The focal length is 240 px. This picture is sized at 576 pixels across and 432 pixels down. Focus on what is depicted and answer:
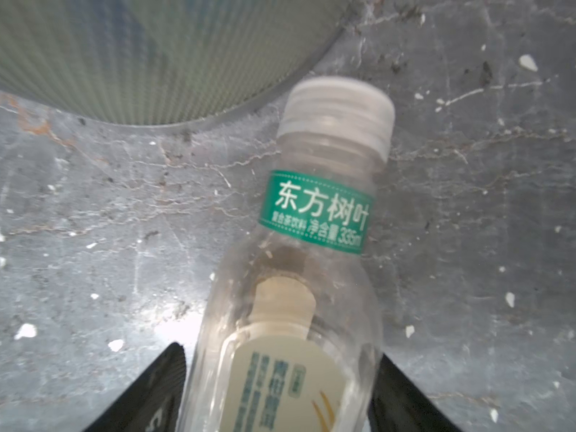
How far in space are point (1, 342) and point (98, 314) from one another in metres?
0.061

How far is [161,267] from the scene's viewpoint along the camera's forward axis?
12.4 cm

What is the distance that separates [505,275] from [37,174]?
0.245 meters

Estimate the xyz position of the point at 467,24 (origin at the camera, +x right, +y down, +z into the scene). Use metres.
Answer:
(0.083, -0.084, 0.119)

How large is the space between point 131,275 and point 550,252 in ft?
0.693

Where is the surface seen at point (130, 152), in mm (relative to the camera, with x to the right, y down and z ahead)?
(-82, -31, 121)

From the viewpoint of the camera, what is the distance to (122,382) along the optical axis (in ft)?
0.420

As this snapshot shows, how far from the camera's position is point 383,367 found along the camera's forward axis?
3.13 inches

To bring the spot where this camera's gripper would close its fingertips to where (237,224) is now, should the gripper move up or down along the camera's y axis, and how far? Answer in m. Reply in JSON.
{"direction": "up", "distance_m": 0.046}

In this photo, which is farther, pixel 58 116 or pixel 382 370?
pixel 58 116

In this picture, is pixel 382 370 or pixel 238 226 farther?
pixel 238 226

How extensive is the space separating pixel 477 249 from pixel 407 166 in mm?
52

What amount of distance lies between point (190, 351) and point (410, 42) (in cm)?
18.3

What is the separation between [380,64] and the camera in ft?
0.392

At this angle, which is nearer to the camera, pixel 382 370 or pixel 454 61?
pixel 382 370

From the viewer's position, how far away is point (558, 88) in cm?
12.1

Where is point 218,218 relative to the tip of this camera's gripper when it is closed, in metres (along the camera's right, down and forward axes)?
(-0.029, -0.050, 0.029)

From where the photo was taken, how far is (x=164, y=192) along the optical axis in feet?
0.400

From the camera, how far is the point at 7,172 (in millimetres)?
121

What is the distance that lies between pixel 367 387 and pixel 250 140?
10.5cm

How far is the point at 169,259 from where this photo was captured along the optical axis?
0.124 m

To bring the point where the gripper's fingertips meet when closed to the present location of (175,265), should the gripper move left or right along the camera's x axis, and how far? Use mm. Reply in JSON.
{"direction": "left", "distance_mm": 53}

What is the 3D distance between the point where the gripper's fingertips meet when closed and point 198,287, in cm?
5.3

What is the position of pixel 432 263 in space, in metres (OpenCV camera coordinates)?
(0.072, 0.022, 0.125)

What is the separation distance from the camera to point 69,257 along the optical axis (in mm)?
124
